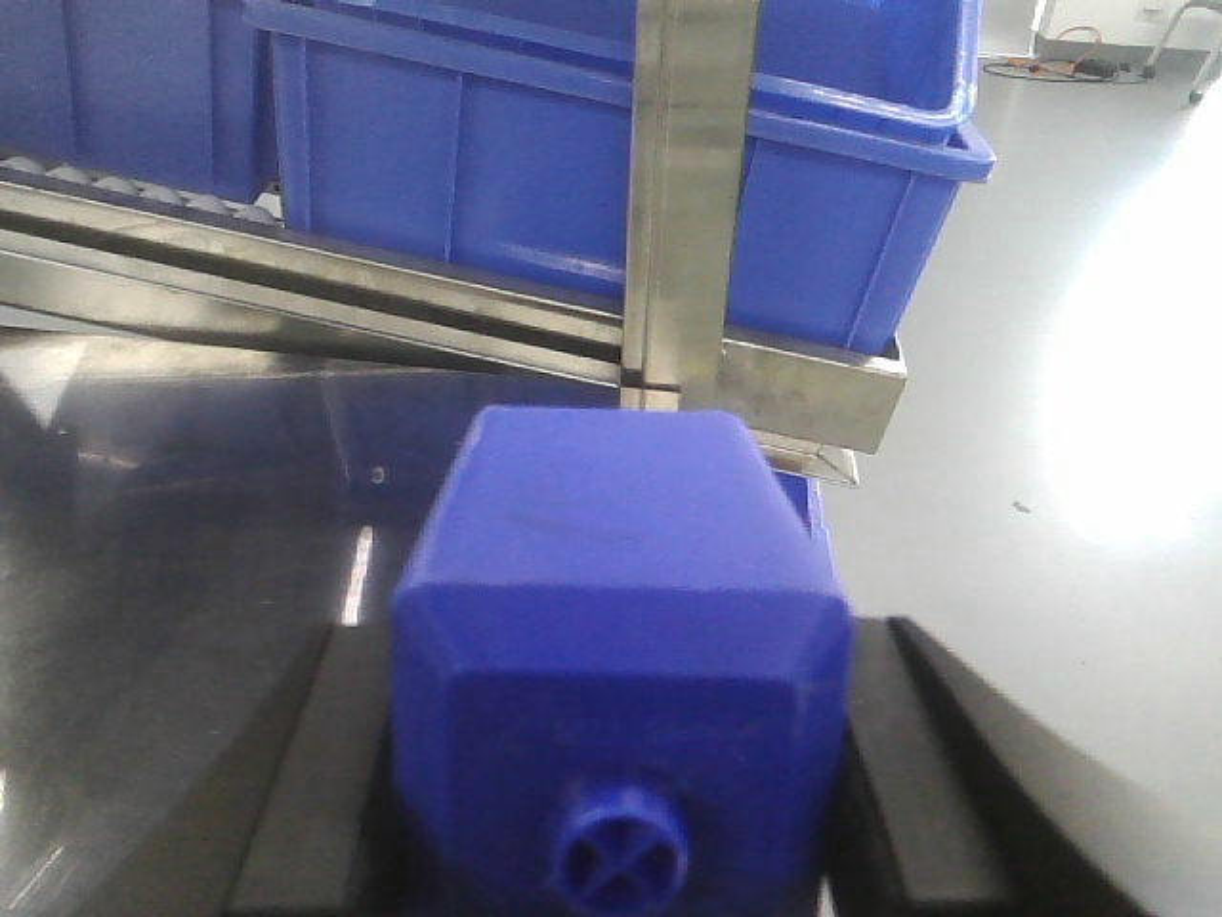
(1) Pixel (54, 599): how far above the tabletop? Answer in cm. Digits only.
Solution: 0.0
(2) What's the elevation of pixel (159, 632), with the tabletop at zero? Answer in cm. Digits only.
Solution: 0.0
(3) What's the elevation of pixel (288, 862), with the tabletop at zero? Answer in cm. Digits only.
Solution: 25.2
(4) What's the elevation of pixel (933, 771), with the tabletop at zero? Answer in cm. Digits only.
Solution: 25.0
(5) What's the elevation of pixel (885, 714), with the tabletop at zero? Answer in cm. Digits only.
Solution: 24.9
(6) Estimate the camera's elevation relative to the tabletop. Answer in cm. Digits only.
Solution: 32.1
